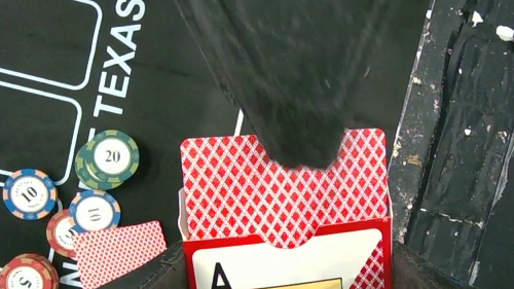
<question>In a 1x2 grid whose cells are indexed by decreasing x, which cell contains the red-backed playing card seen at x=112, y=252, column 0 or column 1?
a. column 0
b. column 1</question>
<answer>b</answer>
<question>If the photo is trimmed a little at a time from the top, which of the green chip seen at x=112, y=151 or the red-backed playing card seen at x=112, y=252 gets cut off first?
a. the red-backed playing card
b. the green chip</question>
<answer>b</answer>
